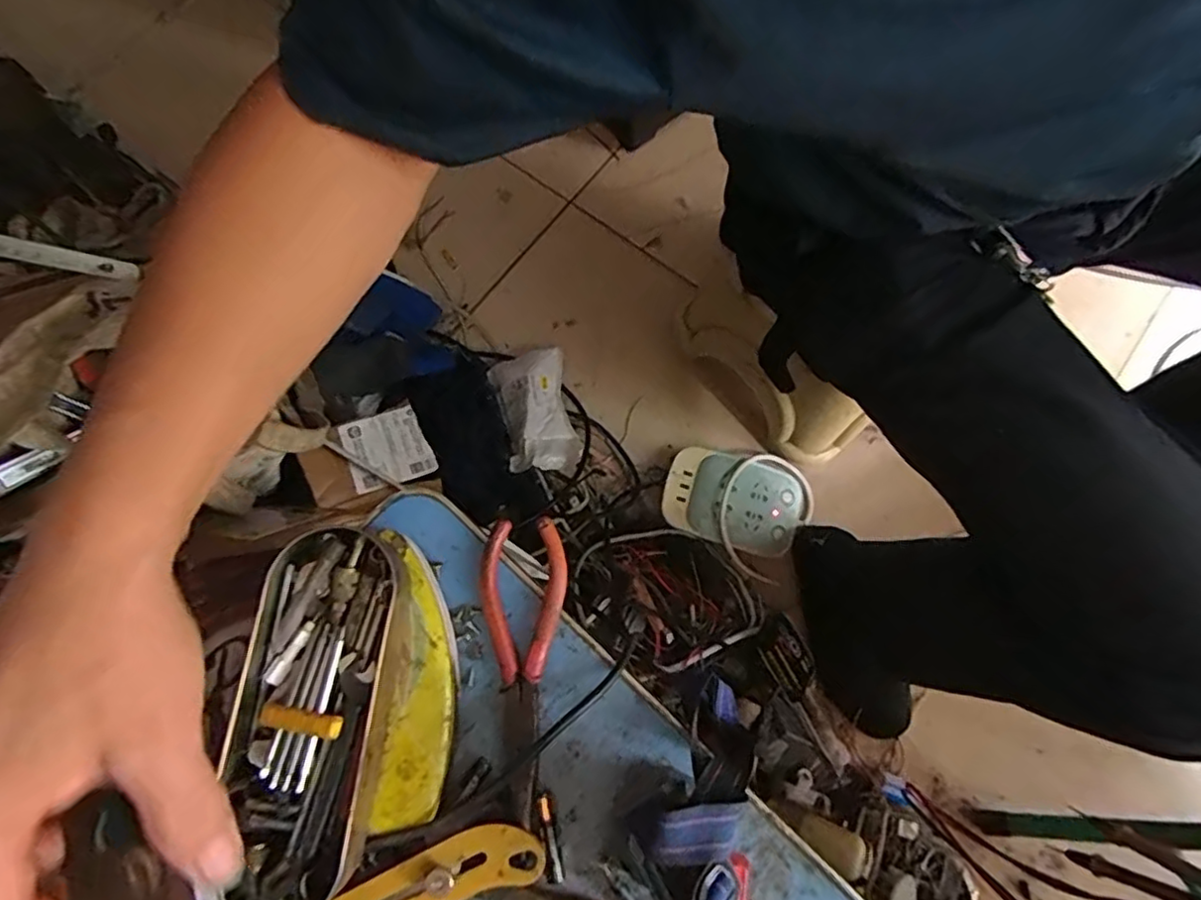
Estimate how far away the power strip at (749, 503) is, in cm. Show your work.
Edges: (660, 503), (812, 503)
Physical size ~ 20.3 cm
Size in the image = 812 - 660 = 152 px
Focal length ~ 630 px
Depth = focal length * physical size / size in the image = 630 * 20.3 / 152 = 84.1 cm
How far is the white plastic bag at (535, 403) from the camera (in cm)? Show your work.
Edges: (536, 348), (564, 474)
Physical size ~ 17.7 cm
Size in the image = sqrt((564 - 536)**2 + (474 - 348)**2) = 129 px
Depth = focal length * physical size / size in the image = 630 * 17.7 / 129 = 86.4 cm
